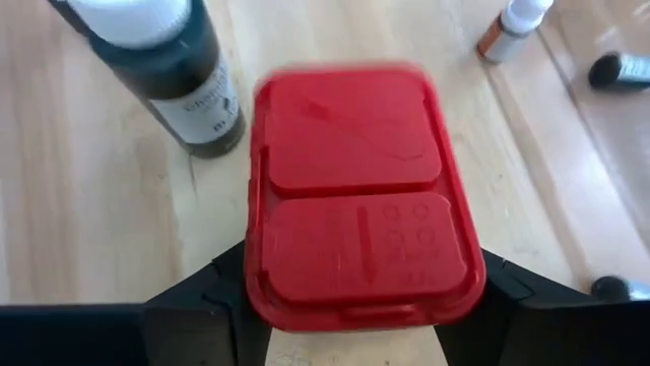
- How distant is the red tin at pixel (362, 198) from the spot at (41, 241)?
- Roughly 15.6 centimetres.
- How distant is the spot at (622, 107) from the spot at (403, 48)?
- Roughly 12.8 centimetres.
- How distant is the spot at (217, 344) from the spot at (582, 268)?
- Roughly 17.7 centimetres.
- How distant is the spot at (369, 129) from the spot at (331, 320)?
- Roughly 4.1 centimetres.
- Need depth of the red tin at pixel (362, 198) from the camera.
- I'd estimate 6.9 centimetres.
